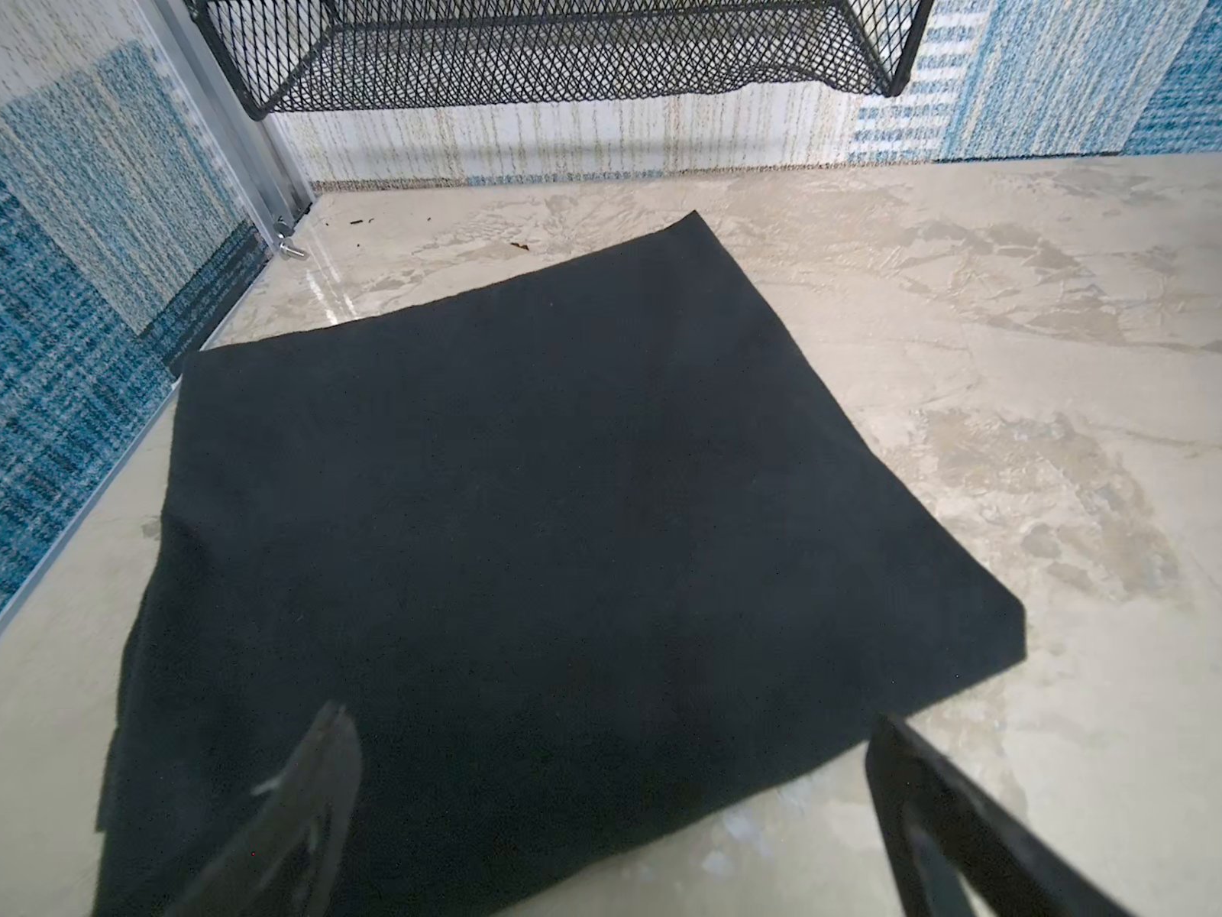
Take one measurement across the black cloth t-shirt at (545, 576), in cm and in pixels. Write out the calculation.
Real size ≈ 25.9 cm
Edge pixels: (116, 699), (896, 477)
Apparent size = √((896 - 116)² + (699 - 477)²) = 811 px
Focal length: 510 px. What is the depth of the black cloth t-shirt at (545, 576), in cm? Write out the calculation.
Distance from the camera = focal length × real size / apparent size = 510 × 25.9 / 811 = 16.3 cm
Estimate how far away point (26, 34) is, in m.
0.26
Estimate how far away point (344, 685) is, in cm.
14.9
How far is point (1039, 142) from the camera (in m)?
0.37
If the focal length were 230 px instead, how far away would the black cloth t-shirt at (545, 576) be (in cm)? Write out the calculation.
Distance from the camera = focal length × real size / apparent size = 230 × 25.9 / 811 = 7.3 cm
